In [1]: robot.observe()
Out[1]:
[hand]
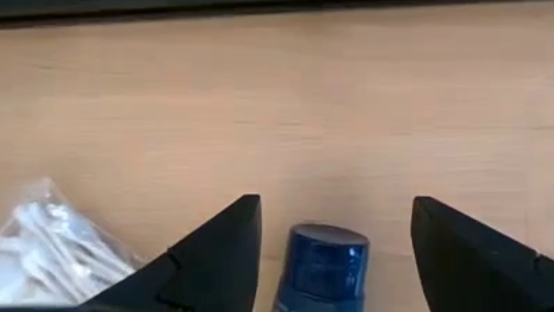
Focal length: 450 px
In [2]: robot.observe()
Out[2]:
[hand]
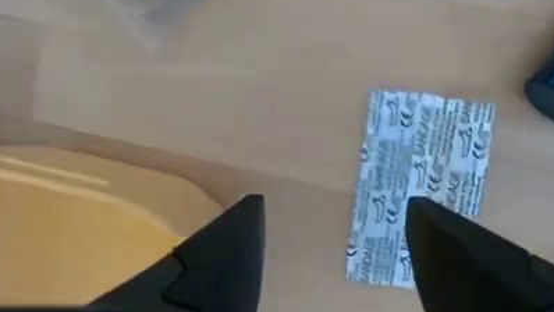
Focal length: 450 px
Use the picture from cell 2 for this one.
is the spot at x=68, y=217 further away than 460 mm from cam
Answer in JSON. {"answer": false}
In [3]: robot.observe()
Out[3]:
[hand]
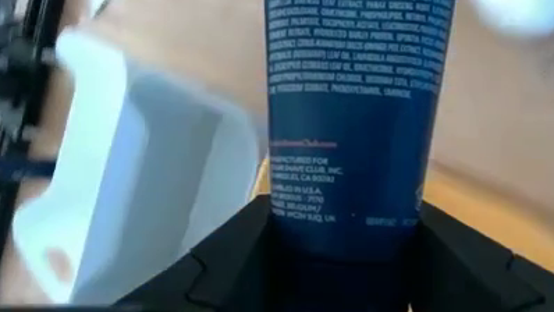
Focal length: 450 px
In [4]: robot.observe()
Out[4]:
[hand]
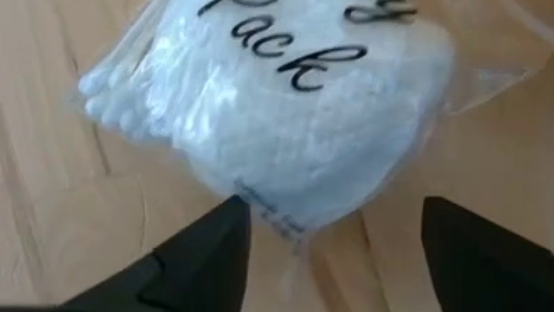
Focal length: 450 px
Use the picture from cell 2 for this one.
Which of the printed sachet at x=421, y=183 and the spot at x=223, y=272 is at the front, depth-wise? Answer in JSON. {"answer": "spot at x=223, y=272"}
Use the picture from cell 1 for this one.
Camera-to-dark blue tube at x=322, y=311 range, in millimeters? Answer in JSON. {"answer_mm": 145}
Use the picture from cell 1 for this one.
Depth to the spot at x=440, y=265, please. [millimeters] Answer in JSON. {"answer_mm": 89}
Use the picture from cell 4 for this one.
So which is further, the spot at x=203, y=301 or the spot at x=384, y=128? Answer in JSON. {"answer": "spot at x=384, y=128"}
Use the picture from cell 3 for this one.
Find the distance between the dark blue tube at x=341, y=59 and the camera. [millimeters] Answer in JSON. {"answer_mm": 79}
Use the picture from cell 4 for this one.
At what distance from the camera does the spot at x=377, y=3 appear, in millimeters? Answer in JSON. {"answer_mm": 95}
